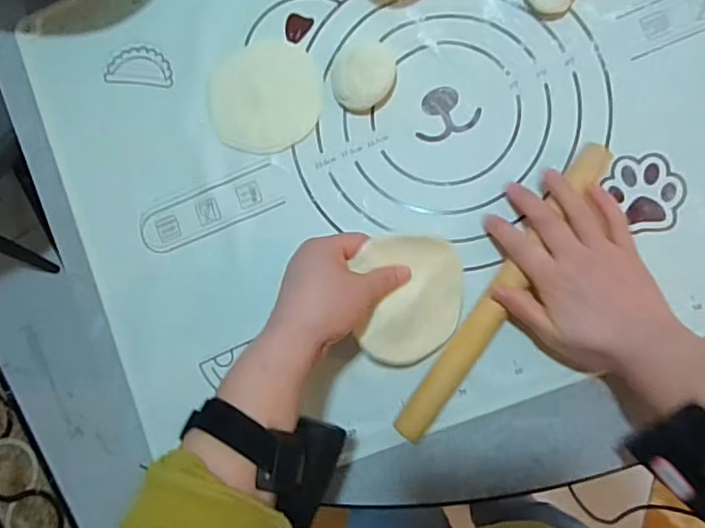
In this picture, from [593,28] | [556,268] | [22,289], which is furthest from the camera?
[22,289]

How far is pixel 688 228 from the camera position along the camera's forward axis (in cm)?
48.6

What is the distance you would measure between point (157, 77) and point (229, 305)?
226 mm

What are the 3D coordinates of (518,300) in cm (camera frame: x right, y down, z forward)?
(12.7, 2.8, 45.2)

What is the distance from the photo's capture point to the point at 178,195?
53.7 cm

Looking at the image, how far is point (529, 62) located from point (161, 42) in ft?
1.111

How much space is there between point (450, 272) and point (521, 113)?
0.154 m

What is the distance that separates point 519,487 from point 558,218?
22.2cm

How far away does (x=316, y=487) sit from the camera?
1.286 feet

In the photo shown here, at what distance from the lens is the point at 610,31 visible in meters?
0.506

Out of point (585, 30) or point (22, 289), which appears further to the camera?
point (22, 289)

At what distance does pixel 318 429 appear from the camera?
0.398 m

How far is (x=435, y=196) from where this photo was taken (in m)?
0.512

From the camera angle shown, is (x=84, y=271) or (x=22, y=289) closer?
(x=84, y=271)

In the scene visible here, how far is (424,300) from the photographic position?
1.549 feet

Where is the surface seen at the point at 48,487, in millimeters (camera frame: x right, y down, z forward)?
(-732, 539, 1389)

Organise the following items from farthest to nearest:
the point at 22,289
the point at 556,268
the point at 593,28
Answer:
the point at 22,289 > the point at 593,28 > the point at 556,268

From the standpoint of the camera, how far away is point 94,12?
1.845 ft

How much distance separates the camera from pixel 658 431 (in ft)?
1.339

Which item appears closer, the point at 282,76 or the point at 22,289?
the point at 282,76

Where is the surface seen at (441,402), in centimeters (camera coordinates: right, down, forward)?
(7.4, 11.5, 48.6)

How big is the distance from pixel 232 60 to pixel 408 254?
249 mm

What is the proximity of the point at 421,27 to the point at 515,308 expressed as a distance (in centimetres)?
26.0
